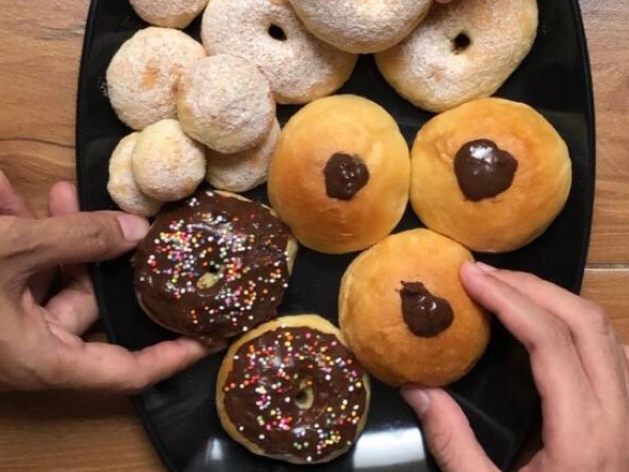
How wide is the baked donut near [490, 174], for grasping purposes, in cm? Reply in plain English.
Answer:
The span of the baked donut near [490, 174] from edge to edge is 7.3 cm.
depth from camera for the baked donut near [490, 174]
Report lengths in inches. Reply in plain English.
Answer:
The baked donut near [490, 174] has a depth from the camera of 21.7 in.
